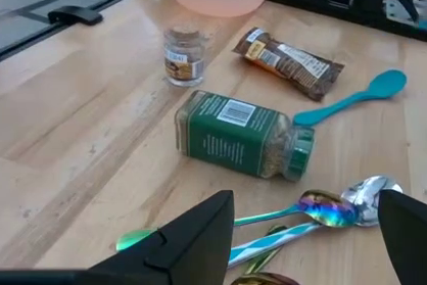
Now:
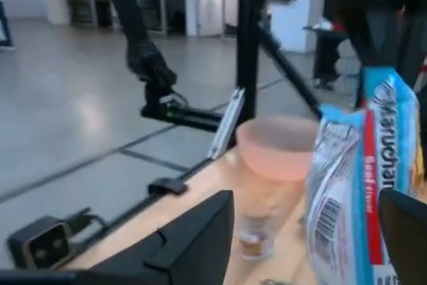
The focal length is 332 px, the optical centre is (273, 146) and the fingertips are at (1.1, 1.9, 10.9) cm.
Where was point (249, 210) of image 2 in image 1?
[175, 27]
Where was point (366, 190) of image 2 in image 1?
out of view
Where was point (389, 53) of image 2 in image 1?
out of view
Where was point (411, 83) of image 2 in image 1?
out of view
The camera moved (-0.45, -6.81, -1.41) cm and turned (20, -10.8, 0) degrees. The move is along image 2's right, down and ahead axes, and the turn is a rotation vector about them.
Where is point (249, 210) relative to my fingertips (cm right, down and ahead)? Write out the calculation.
In image 1: (175, 27)
Lens distortion: small
Corrected for the turn = (175, 27) rotated by (-20, 10.8, 0) degrees = (244, 150)
Parallax in y = 150 - 210 = -60 px
Pixels from centre = 150 - 146 = 4 px
Depth = (focal length * move down - pixels from centre * move ahead) / parallax = (332 * (-6.81) - 4 * (-1.41)) / (-60) = (-2260.92 - (-5.64)) / (-60) = -2255.28 / (-60) = 37.6 cm
Right of the camera = (x - centre x) * depth / focal length = (249 - 273) * 37.6 / 332 = -2.7 cm
Down from the camera = (y - centre y) * depth / focal length = (210 - 146) * 37.6 / 332 = 7.2 cm
From the fingertips = (right, down, depth) - fingertips = (-2.7, 7.2, 37.6) - (1.1, 1.9, 10.9) = (-3.8, 5.3, 26.7) cm
Is that point where the fingertips would close? no
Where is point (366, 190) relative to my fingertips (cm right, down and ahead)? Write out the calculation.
In image 1: out of view, so can't triangulate
Estimated depth ≈ 14.0 cm
Right of the camera = (x - centre x) * depth / focal length = (366 - 273) * 14.0 / 332 = 3.9 cm
Down from the camera = (y - centre y) * depth / focal length = (190 - 146) * 14.0 / 332 = 1.9 cm
From the fingertips = (right, down, depth) - fingertips = (3.9, 1.9, 14.0) - (1.1, 1.9, 10.9) = (2.8, 0.0, 3.1) cm
Is that point where the fingertips would close? no
